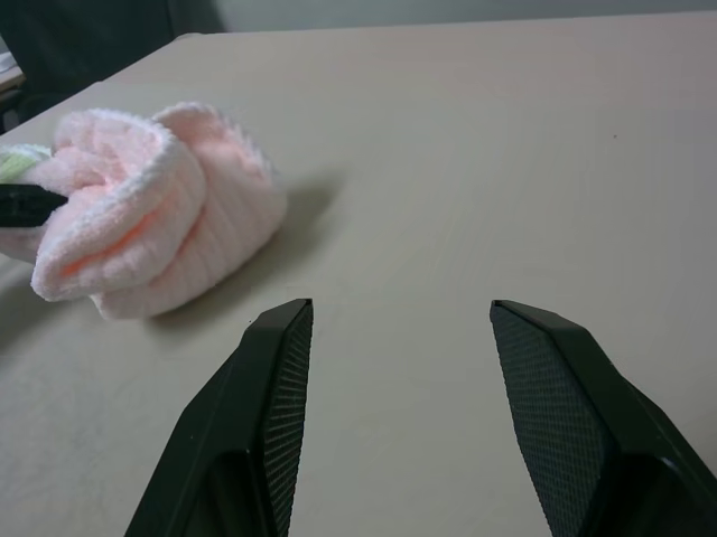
Prompt: Camera-to-spot at pixel x=132, y=237 range? No need to be exact.
Response: roughly 9 inches

Prompt: If you measured from the camera, how much farther would the spot at pixel x=18, y=224 be than the spot at pixel x=62, y=510? No need to be exact.
Response: roughly 3 inches

Prompt: Which is closer to where the photo was taken from, the spot at pixel x=99, y=256 or the spot at pixel x=240, y=157?
Response: the spot at pixel x=99, y=256

